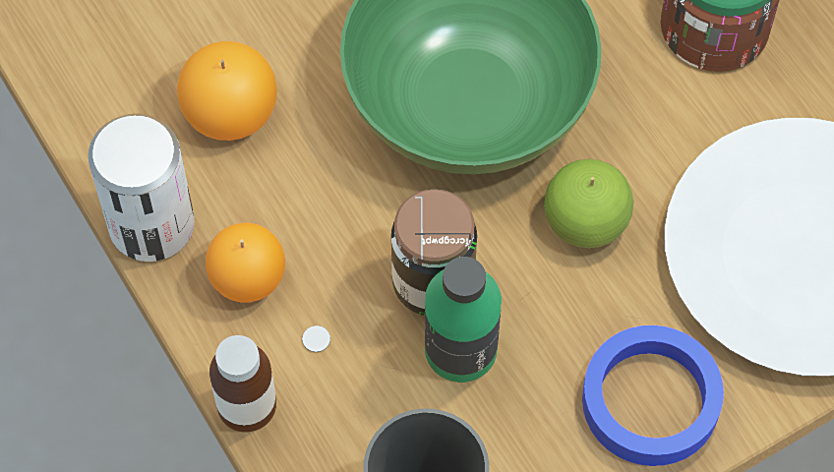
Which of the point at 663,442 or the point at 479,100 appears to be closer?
the point at 663,442

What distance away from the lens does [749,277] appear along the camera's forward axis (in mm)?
1642

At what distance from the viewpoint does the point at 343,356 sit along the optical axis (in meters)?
1.62

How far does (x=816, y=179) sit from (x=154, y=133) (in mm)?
512

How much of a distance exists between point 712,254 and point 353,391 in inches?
11.54

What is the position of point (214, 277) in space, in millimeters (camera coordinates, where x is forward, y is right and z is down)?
(1603, -150, 31)

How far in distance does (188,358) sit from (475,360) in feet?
0.71

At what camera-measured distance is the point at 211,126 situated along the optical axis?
1.65 metres

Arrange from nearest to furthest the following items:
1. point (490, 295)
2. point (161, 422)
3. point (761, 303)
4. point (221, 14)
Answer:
point (490, 295)
point (761, 303)
point (221, 14)
point (161, 422)

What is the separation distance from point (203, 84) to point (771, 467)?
3.795 feet

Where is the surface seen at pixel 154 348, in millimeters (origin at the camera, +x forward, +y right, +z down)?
(2629, -318, 137)

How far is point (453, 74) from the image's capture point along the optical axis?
171.8 cm

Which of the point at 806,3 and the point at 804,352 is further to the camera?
the point at 806,3

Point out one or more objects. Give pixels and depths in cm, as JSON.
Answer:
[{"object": "bottle", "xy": [462, 321], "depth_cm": 152.0}]

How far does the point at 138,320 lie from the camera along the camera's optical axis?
2646 millimetres

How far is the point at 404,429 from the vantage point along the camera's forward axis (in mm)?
1501

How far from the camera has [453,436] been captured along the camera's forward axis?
1.50m

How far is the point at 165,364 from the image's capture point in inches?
103.17
